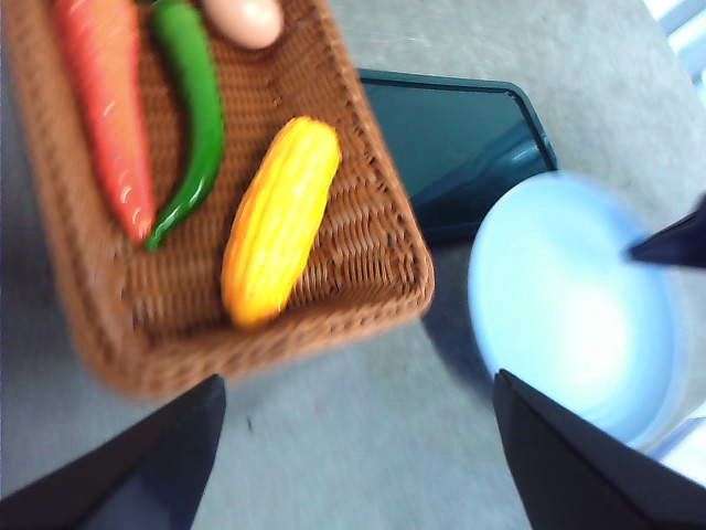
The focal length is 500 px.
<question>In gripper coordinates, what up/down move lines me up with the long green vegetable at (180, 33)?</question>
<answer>You'd move 9.6cm up.</answer>
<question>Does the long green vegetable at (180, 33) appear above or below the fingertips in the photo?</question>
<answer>In the photo, the long green vegetable at (180, 33) is above the fingertips.</answer>
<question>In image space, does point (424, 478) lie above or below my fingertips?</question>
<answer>Point (424, 478) appears below the fingertips in the camera image.</answer>
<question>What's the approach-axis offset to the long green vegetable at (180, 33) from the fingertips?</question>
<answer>It's 23.5cm.</answer>
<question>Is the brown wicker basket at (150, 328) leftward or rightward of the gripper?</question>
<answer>I'm going with left.</answer>
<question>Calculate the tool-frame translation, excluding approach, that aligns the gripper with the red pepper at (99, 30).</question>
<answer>The gripper should go 14.2cm left and 9.5cm up.</answer>
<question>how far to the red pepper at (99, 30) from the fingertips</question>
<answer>That's about 25.9cm.</answer>
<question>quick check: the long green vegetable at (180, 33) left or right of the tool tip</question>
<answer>left</answer>
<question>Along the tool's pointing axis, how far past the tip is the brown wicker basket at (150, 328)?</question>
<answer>13.3cm in the pointing direction.</answer>
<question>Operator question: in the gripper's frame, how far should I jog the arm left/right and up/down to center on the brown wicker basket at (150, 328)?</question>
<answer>Go 11.3cm left and 5.4cm down.</answer>
